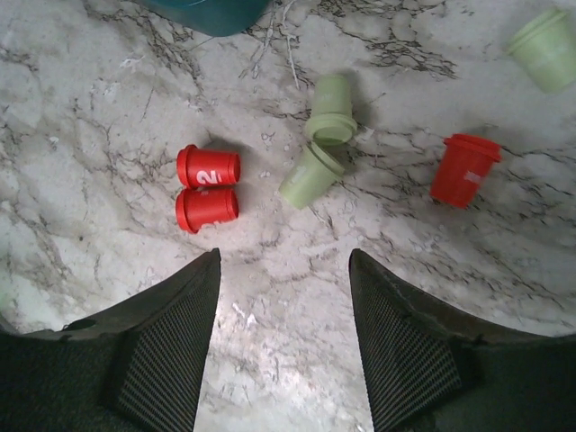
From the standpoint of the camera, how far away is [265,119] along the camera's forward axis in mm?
285

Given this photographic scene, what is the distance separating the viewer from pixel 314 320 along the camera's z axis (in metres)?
0.265

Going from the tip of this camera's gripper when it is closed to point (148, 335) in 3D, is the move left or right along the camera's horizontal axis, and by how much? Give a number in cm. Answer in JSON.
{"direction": "left", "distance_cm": 2.3}

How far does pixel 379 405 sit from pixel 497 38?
25.6 cm

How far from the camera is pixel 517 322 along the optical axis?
0.753ft

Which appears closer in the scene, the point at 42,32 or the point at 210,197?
the point at 210,197

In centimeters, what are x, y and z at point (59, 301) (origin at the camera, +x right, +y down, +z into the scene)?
(-21.8, 7.9, 33.1)

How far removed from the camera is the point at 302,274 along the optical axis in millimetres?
270

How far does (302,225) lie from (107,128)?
8.20 inches

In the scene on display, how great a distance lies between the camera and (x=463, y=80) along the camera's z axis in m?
0.247

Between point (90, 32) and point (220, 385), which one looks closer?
point (220, 385)

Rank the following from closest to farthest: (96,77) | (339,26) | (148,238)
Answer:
(339,26) → (148,238) → (96,77)

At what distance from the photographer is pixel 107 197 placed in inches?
12.68

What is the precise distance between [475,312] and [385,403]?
0.567 ft

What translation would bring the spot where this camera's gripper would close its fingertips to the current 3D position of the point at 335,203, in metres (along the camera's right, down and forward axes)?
(0.040, -0.029, 0.117)

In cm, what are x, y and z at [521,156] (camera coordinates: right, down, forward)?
(15.5, -4.1, 23.4)

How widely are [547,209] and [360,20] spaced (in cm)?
19.0

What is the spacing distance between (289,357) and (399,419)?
0.636 feet

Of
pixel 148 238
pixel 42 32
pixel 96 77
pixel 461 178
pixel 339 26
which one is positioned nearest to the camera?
pixel 461 178

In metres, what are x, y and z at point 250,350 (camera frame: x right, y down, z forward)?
(-0.031, 0.104, 0.278)

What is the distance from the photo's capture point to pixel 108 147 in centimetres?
32.5

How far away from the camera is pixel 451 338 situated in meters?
0.062

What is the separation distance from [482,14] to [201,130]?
22.9 cm

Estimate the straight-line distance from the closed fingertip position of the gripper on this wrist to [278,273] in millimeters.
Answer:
128

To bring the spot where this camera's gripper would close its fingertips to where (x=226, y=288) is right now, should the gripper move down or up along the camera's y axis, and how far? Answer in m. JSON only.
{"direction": "down", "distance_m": 0.039}

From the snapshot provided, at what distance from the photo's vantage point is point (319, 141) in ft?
0.861
